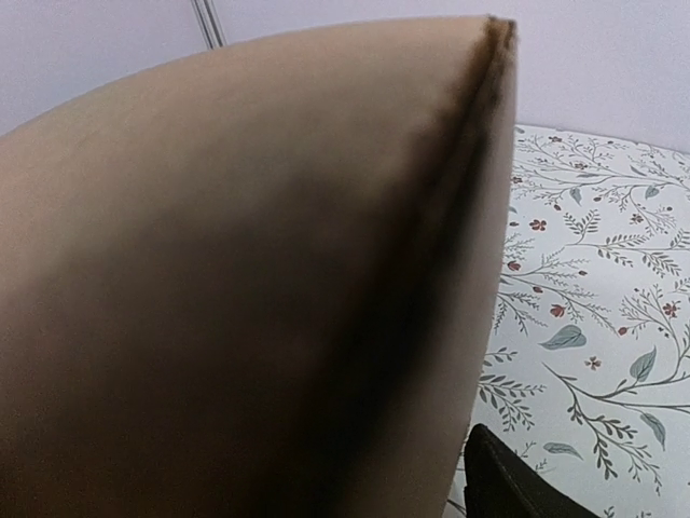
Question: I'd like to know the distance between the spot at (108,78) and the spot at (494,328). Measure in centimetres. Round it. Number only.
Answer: 71

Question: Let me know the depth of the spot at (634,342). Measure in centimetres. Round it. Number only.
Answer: 19

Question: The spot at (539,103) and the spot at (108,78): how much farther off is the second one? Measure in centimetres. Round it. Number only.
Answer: 8

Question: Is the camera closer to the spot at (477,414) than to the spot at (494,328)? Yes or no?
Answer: Yes

